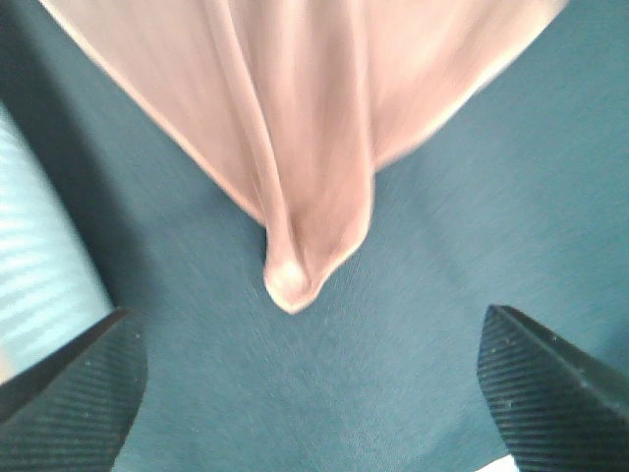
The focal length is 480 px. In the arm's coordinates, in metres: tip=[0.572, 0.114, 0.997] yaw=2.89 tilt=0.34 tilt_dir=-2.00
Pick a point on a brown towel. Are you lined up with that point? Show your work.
Brown towel: at (291, 97)
Spot straight below the gripper: (284, 247)
Offset right in the image ≈ 0.004 m
Offset up in the image ≈ 0.115 m
Image right, in the arm's axes = (cos(yaw), sin(yaw)) = (cos(2.89), sin(2.89)) = (-0.969, 0.249)
Image up, in the arm's axes = (-sin(yaw), cos(yaw)) = (-0.249, -0.969)
Move = offset right × image right + offset up × image up = 0.004 × (-0.969, 0.249) + 0.115 × (-0.249, -0.969) = (-0.033, -0.110) m
Target = tip + move = (0.572, 0.114) + (-0.033, -0.110) = (0.539, 0.004) m
Length of the move = √((-0.033)² + (-0.110)²) = 0.115 m
Lined up (within 0.02 m)? 0.115 ≥ 0.02, so no
